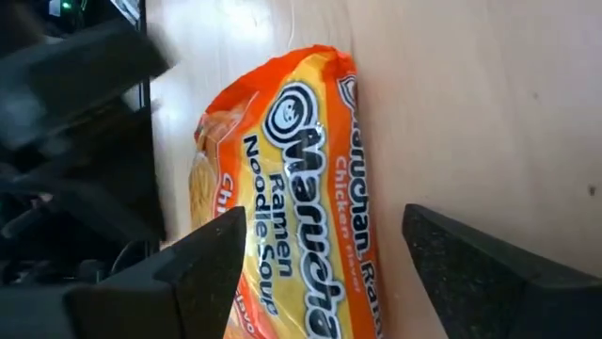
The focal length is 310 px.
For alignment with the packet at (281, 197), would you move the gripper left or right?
left
